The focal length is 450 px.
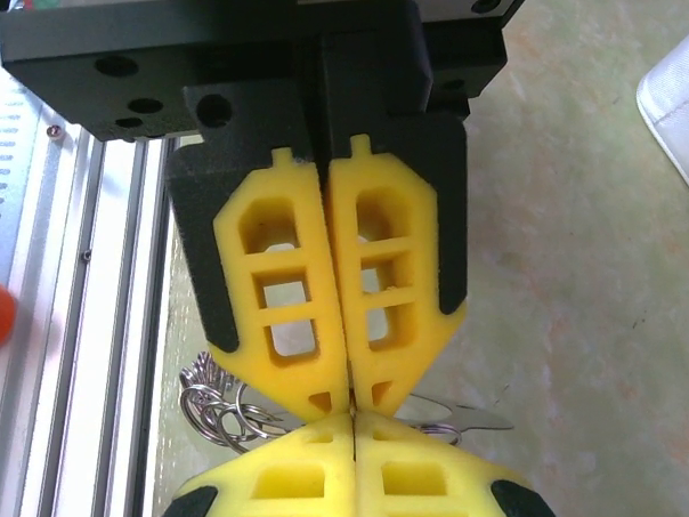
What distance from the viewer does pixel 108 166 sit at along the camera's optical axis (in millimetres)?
319

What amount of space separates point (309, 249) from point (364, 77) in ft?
0.107

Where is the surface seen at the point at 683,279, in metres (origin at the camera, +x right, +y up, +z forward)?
(0.259, -0.016, 0.334)

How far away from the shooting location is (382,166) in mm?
83

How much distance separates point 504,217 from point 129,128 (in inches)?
11.42

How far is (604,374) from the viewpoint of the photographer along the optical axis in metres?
0.307

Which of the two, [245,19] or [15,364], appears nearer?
[245,19]

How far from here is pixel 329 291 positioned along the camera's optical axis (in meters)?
0.086

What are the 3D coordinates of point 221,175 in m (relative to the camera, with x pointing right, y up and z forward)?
(-0.022, 0.015, 0.078)

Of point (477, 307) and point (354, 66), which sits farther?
point (477, 307)

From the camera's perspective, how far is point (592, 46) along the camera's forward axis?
39.1cm

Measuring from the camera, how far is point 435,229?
8.8 centimetres

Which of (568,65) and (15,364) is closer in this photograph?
(15,364)

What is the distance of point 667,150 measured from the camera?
0.360m

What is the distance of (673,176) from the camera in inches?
14.16

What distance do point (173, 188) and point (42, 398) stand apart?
26.8 centimetres

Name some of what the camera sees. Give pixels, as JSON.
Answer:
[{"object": "keyring", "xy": [219, 400]}]

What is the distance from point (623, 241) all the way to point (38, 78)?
375 mm
